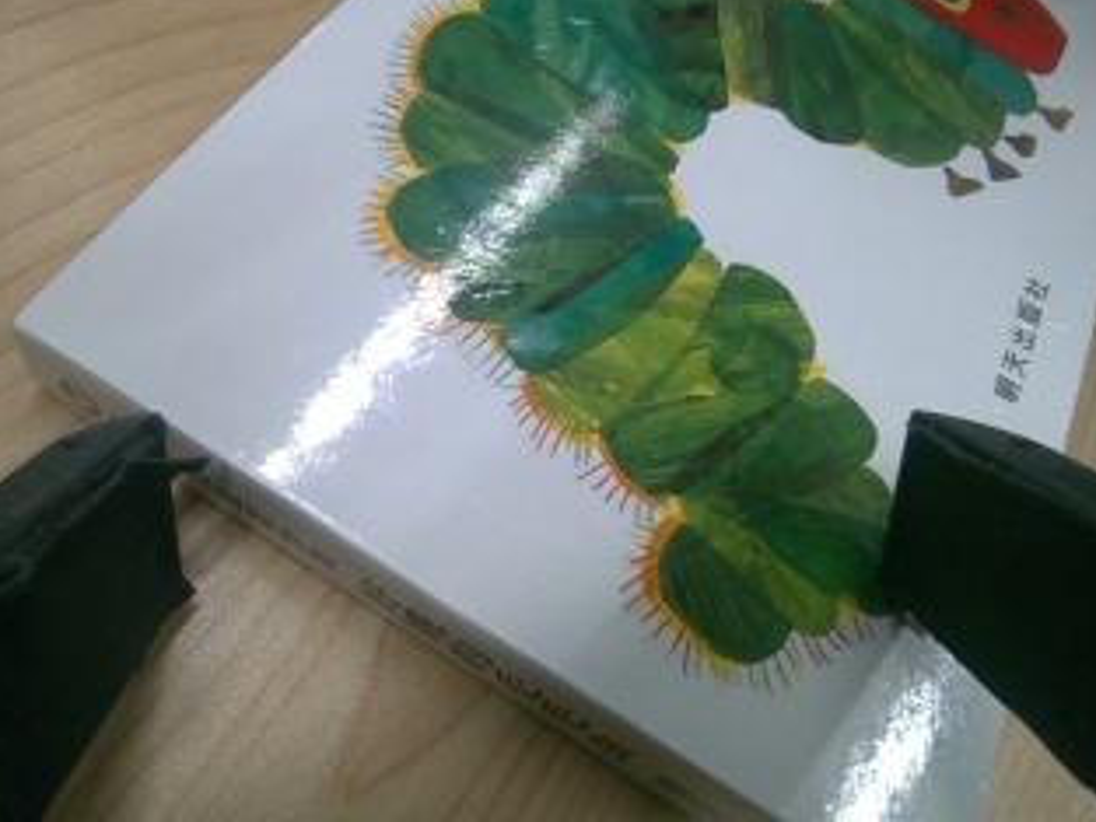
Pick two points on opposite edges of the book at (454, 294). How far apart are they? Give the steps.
True size: about 13.5 cm
Endpoints: (120, 216), (1064, 439)
Apparent size = sqrt((1064 - 120)^2 + (439 - 216)^2) = 970 px
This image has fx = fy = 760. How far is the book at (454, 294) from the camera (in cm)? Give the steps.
Distance = focal length * true size / apparent size = 760 * 13.5 / 970 = 10.6 cm
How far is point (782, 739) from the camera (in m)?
0.08
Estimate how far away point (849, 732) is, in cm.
8.3
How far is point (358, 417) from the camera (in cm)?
8.7
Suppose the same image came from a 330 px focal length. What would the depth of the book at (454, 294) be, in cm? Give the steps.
Distance = focal length * true size / apparent size = 330 * 13.5 / 970 = 4.6 cm
